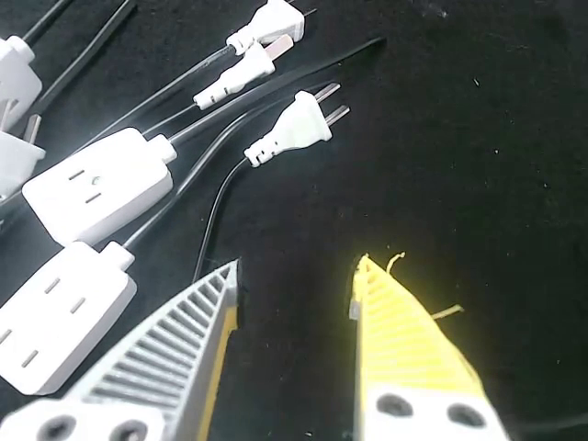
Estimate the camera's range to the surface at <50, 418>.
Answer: 7.3 centimetres
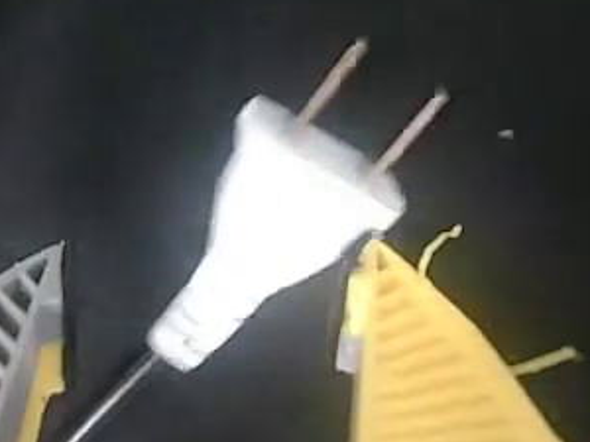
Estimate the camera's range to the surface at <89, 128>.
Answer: 11.9 centimetres
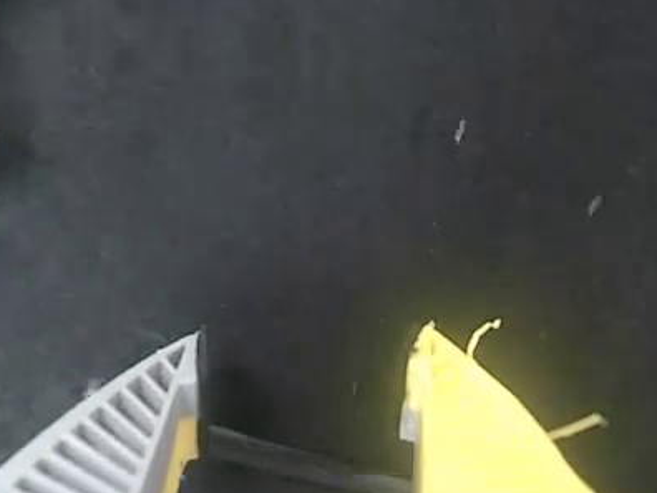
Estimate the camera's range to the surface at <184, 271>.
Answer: 13.1 centimetres
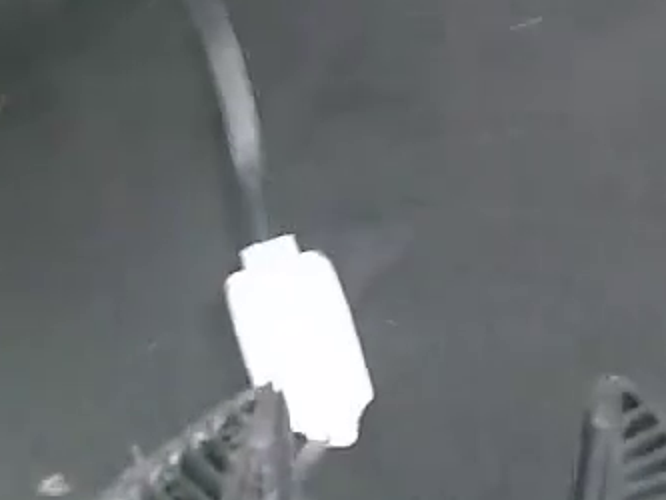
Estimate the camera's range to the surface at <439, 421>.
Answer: 30.6 centimetres
